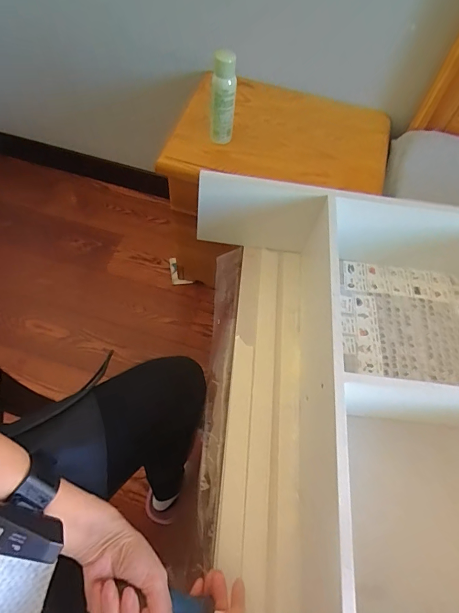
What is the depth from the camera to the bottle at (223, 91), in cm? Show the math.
Edge pixels: (226, 50), (220, 145)
Real size parallel to the image plane ~ 17.2 cm
Size in pixels = sqrt((226 - 220)**2 + (145 - 50)**2) = 95 px
Focal length ~ 380 px
Distance = focal length * real size / size in pixels = 380 * 17.2 / 95 = 68.8 cm
